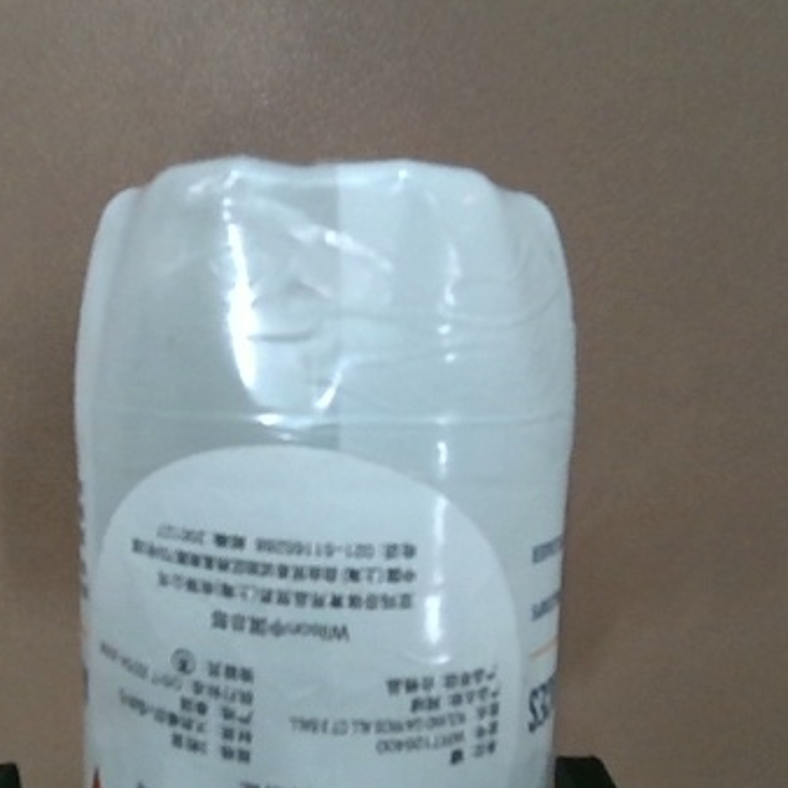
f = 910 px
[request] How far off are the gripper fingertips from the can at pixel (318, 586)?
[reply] Distance is 2.7 in.
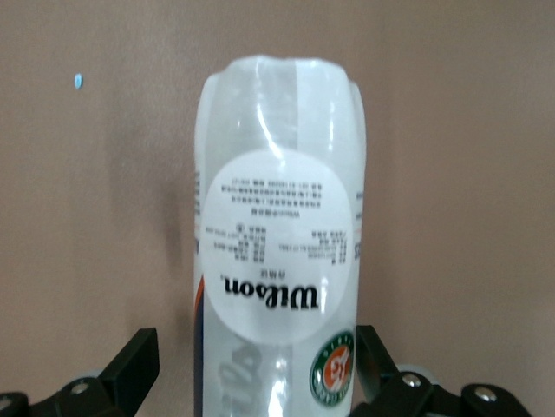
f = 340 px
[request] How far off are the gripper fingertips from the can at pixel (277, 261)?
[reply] Distance is 2.5 in.
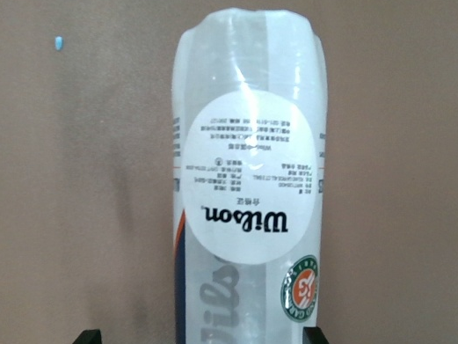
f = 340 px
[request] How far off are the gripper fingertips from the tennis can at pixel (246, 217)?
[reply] Distance is 2.5 in.
